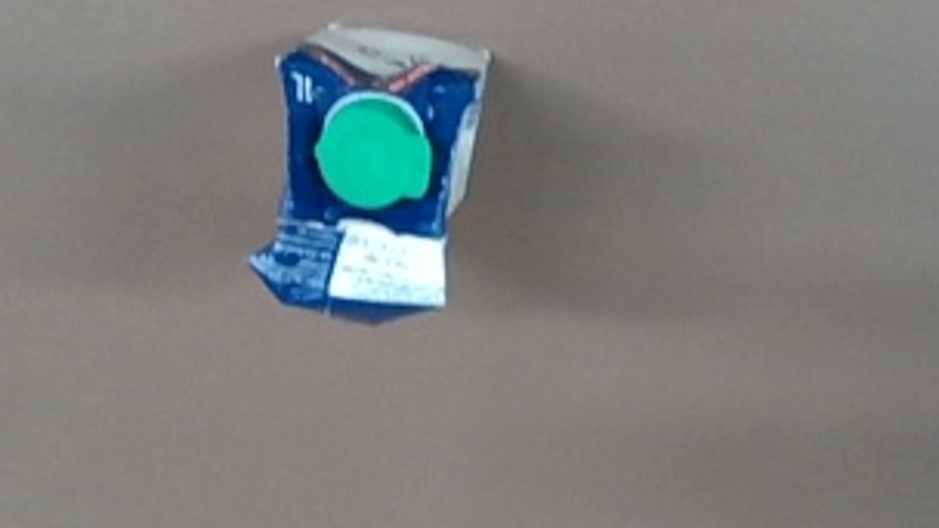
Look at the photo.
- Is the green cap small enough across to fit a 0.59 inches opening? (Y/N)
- N.
